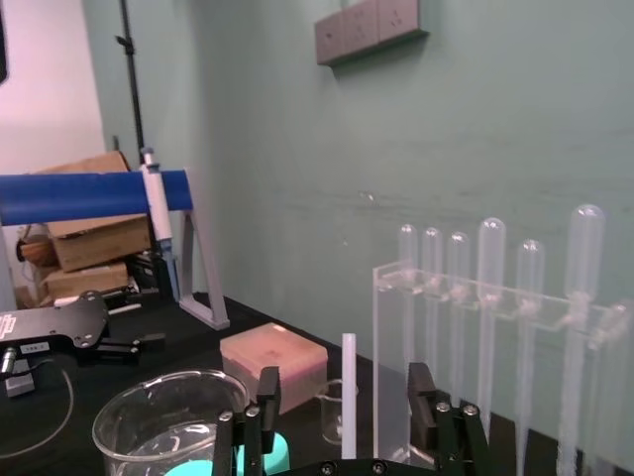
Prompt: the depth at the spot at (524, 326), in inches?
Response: About 8.9 inches.

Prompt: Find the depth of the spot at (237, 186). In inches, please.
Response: About 49.5 inches.

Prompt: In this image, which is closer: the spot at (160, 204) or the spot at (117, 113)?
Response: The spot at (160, 204).

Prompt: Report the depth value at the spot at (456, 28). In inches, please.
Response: About 25.0 inches.

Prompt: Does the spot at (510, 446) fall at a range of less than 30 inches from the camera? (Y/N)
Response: Y.

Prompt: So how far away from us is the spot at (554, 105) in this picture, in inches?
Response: About 21.7 inches.

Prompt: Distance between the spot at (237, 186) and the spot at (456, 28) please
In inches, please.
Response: About 32.0 inches.

